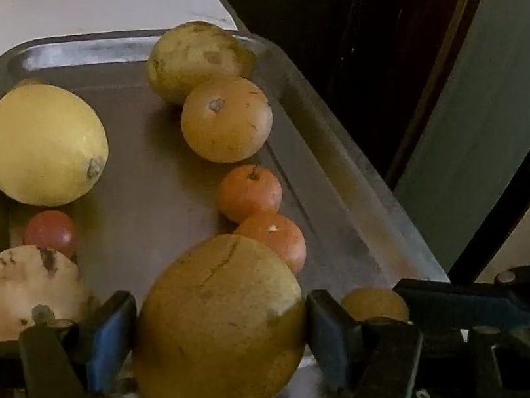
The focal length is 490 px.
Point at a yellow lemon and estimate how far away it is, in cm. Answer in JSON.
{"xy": [43, 145], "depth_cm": 19.9}
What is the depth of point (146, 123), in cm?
29.0
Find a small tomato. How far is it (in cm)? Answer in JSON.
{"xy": [50, 232], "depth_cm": 19.3}
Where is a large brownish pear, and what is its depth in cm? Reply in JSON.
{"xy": [221, 329], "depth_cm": 13.1}
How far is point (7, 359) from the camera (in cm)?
9.1
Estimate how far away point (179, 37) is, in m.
0.271
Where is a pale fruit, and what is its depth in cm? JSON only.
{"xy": [22, 293], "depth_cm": 14.2}
